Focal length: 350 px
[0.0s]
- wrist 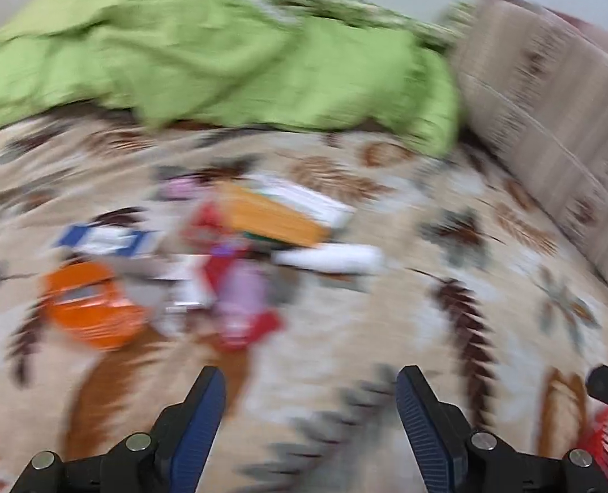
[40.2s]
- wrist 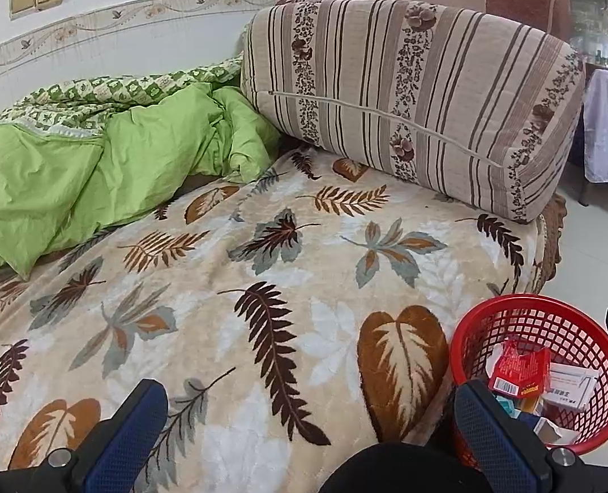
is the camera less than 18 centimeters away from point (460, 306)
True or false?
False
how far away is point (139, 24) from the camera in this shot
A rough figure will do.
86 centimeters
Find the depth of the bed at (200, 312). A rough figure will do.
41 centimeters
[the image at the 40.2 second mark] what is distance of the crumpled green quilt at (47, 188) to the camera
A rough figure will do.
58 centimeters
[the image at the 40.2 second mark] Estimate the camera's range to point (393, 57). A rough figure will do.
56 centimeters
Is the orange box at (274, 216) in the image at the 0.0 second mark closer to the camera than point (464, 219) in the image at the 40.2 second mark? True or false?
True
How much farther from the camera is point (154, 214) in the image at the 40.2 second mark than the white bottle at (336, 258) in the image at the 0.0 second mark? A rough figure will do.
37 centimeters
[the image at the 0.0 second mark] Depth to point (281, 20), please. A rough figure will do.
59 centimeters
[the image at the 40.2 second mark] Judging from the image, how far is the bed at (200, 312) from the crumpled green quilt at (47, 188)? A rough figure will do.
50 centimeters
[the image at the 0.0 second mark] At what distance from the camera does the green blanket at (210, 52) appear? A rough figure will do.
53 centimeters
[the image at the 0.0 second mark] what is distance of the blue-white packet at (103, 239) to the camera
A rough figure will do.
28 centimeters
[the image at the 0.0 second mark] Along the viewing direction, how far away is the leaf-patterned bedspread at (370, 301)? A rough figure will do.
33 centimeters
